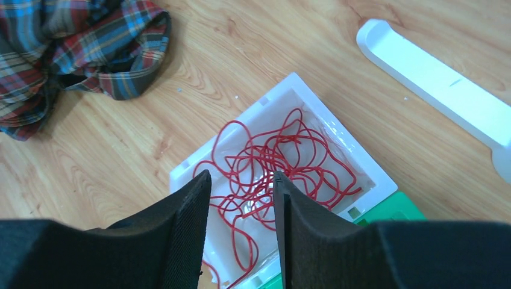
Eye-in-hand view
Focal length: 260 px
Q: How far away from the viewer does the plaid cloth at pixel <85, 45> sit?
Options: 4.5 cm | 32.5 cm | 8.6 cm | 16.8 cm
A: 32.5 cm
Q: Quick one: lateral offset from the jaws to the plaid cloth at pixel <85, 45>?
Options: right by 20.7 cm | left by 20.7 cm
A: left by 20.7 cm
